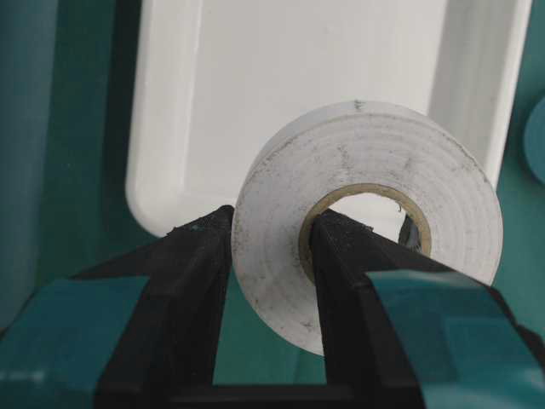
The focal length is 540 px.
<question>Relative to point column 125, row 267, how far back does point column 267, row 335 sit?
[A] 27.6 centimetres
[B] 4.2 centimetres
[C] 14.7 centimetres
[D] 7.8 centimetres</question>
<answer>[A]</answer>
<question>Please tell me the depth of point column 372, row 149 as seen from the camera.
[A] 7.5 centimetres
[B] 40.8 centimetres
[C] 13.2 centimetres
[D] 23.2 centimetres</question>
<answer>[C]</answer>
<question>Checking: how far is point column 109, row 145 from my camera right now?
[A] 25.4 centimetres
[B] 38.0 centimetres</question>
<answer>[B]</answer>
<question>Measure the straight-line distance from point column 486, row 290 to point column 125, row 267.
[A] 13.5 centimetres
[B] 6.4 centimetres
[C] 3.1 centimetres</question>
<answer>[B]</answer>
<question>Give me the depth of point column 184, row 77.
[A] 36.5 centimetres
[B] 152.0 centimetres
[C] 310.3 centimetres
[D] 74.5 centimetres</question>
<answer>[A]</answer>
